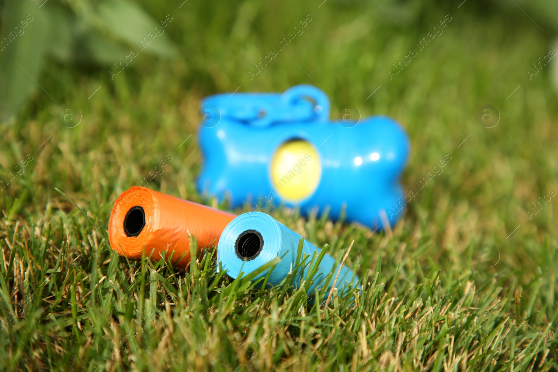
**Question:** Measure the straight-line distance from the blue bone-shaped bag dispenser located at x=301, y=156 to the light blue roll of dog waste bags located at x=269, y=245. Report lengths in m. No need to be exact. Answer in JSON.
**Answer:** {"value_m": 0.09}

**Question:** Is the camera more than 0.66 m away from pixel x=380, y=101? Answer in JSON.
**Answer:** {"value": false}

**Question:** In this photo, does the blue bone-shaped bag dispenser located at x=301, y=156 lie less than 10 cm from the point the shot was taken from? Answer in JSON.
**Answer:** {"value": false}

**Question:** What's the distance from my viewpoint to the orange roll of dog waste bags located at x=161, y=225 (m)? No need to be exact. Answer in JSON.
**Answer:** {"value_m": 0.23}

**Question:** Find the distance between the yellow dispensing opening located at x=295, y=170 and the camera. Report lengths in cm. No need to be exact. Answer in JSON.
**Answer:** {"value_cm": 31}

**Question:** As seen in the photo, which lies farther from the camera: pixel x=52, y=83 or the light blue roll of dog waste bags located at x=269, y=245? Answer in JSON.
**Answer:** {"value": "pixel x=52, y=83"}

